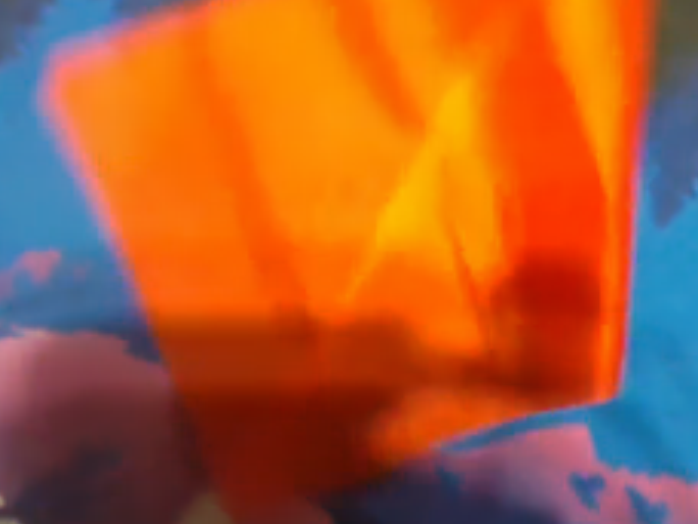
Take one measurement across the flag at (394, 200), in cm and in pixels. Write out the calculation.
Physical size: about 15.2 cm
Endpoints: (146, 306), (647, 93)
Apparent size = sqrt((647 - 146)^2 + (306 - 93)^2) = 544 px
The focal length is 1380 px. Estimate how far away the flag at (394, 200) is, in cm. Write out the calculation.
Distance = focal length * physical size / apparent size = 1380 * 15.2 / 544 = 38.6 cm
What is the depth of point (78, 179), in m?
0.375
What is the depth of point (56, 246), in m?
0.377
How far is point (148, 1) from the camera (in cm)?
37.1
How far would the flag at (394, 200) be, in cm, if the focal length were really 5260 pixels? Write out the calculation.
Distance = focal length * physical size / apparent size = 5260 * 15.2 / 544 = 147.0 cm
